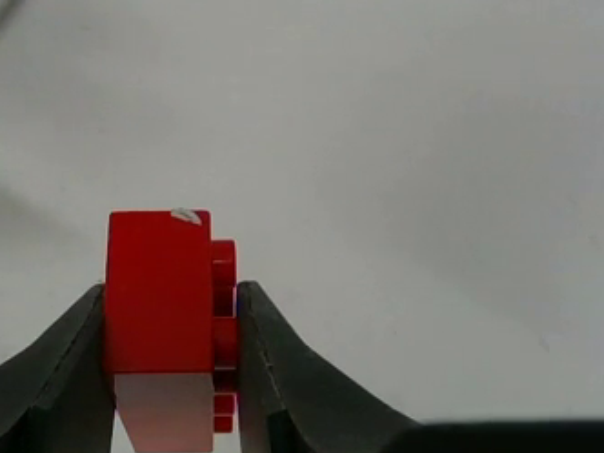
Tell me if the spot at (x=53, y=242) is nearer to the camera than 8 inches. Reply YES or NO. NO
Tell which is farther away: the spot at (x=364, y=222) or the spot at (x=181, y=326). The spot at (x=364, y=222)
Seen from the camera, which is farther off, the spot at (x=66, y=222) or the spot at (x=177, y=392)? The spot at (x=66, y=222)
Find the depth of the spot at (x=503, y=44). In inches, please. About 13.4 inches
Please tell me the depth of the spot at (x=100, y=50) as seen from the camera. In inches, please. About 17.7 inches
